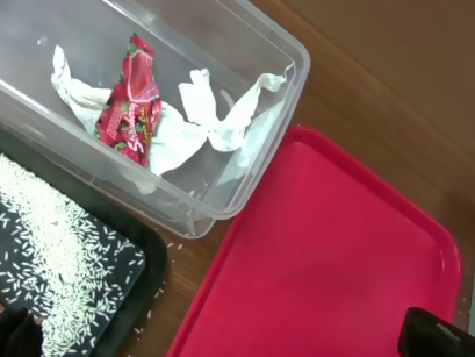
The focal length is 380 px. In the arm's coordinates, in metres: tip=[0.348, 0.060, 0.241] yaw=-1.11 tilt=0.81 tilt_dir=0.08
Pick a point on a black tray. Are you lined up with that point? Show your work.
Black tray: pixel (127, 257)
Going straight down, the gripper lands at: (110, 307)
Gap right in the picture: about 0.011 m
Gap up in the picture: about 0.043 m
Picture right, in the arm's axes = (cos(yaw), sin(yaw)) = (cos(-1.11), sin(-1.11)) = (0.445, -0.896)
Picture up, in the arm's axes = (-sin(yaw), cos(yaw)) = (0.896, 0.445)
Move = gap right * picture right + gap up * picture up = 0.011 * (0.445, -0.896) + 0.043 * (0.896, 0.445) = (0.043, 0.009) m
Goal = tip + move = (0.348, 0.060) + (0.043, 0.009) = (0.391, 0.069) m
Length of the move = sqrt(0.043^2 + 0.009^2) = 0.044 m
Lined up (within 0.02 m)? 0.044 >= 0.02, so no
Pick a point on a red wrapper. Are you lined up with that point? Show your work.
Red wrapper: pixel (130, 100)
Going straight down, the gripper lands at: (110, 307)
Gap right in the picture: about -0.001 m
Gap up in the picture: about 0.182 m
Picture right, in the arm's axes = (cos(yaw), sin(yaw)) = (cos(-1.11), sin(-1.11)) = (0.445, -0.896)
Picture up, in the arm's axes = (-sin(yaw), cos(yaw)) = (0.896, 0.445)
Move = gap right * picture right + gap up * picture up = -0.001 * (0.445, -0.896) + 0.182 * (0.896, 0.445) = (0.163, 0.082) m
Goal = tip + move = (0.348, 0.060) + (0.163, 0.082) = (0.511, 0.142) m
Length of the move = sqrt(0.163^2 + 0.082^2) = 0.182 m
Lined up (within 0.02 m)? 0.182 >= 0.02, so no
